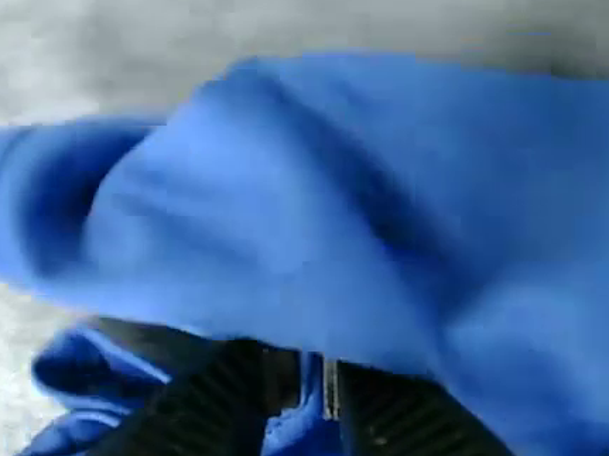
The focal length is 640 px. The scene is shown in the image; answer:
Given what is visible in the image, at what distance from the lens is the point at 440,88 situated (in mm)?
116

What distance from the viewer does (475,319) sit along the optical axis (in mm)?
125

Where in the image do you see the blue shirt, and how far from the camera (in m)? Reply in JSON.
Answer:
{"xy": [489, 253], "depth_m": 0.123}

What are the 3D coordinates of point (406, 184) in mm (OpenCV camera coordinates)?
(19, -8, 120)

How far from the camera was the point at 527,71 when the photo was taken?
0.118 m

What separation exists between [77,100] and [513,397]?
0.340ft

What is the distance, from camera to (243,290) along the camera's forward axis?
12.0 cm

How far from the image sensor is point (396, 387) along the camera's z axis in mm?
104

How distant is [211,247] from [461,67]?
0.056 m

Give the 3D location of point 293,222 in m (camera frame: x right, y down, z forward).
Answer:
(-0.002, -0.001, 0.117)

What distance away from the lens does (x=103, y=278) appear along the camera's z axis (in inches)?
4.68

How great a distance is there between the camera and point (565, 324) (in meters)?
0.124

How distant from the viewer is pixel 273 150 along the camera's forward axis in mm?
114

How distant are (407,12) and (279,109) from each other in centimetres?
2.9

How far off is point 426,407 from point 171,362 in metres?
0.070
